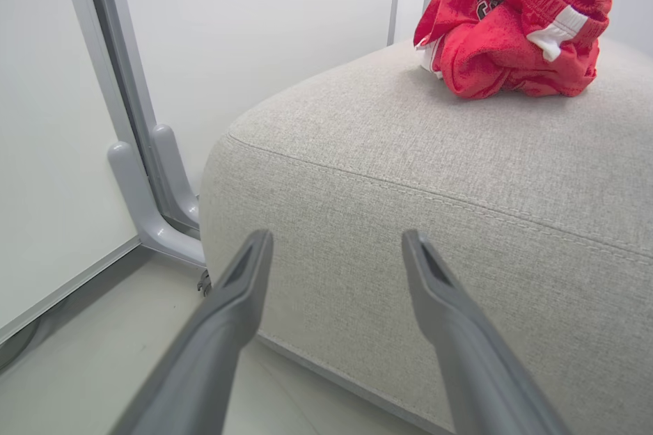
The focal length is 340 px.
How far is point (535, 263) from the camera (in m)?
0.211
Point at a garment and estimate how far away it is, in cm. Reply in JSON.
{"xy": [509, 30], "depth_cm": 27.5}
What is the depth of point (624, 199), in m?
0.213
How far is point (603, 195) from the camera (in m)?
0.216
